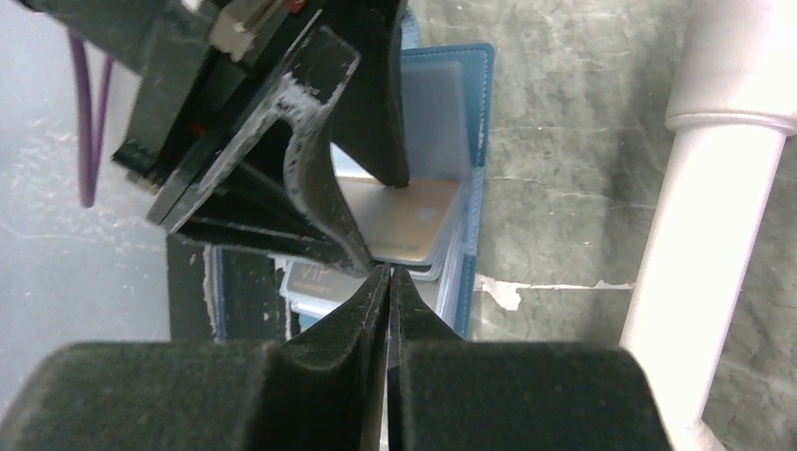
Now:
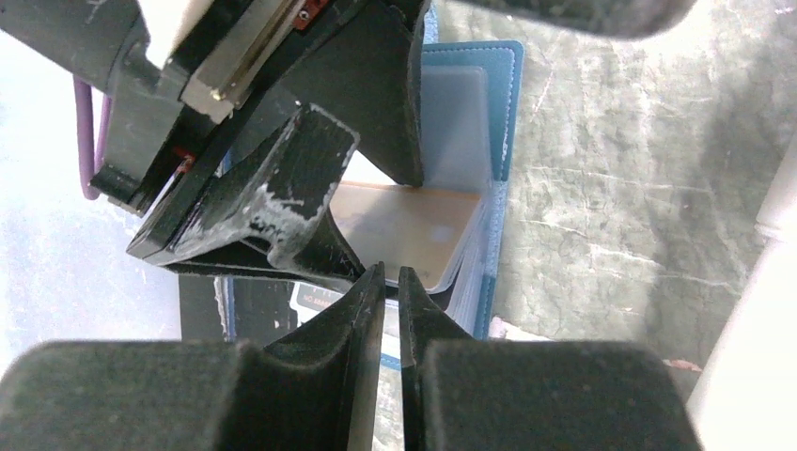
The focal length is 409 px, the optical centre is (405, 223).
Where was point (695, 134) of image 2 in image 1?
[622, 82]
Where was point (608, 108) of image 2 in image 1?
[548, 71]
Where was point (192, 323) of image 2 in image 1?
[181, 326]
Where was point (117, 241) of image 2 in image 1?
[106, 260]
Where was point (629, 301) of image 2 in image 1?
[586, 235]
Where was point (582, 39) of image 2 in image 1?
[521, 17]
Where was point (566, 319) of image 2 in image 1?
[534, 262]
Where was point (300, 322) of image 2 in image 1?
[290, 312]
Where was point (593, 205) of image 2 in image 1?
[546, 154]
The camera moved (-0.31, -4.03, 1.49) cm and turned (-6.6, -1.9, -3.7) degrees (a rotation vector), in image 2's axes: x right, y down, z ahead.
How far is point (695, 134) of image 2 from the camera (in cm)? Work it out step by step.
In image 1: (622, 82)
Lens distortion: small
With the camera's turn undone = (622, 82) rotated by (6.6, 1.9, 3.7) degrees = (661, 40)
Parallax in y = 40 − 134 = -94 px
Pixels from centre = 40 − 223 = -183 px
Depth = (focal length × move down − pixels from centre × move ahead) / parallax = (409 × (-4.03) − (-183) × 1.49) / (-94) = (-1648.27 − (-272.67)) / (-94) = -1375.6 / (-94) = 14.6 cm
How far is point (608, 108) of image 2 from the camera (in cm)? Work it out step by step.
In image 1: (548, 71)
Lens distortion: small
With the camera's turn undone = (548, 71) rotated by (6.6, 1.9, 3.7) degrees = (583, 23)
Parallax in y = 23 − 108 = -85 px
Pixels from centre = 23 − 223 = -200 px
Depth = (focal length × move down − pixels from centre × move ahead) / parallax = (409 × (-4.03) − (-200) × 1.49) / (-85) = (-1648.27 − (-298)) / (-85) = -1350.27 / (-85) = 15.9 cm
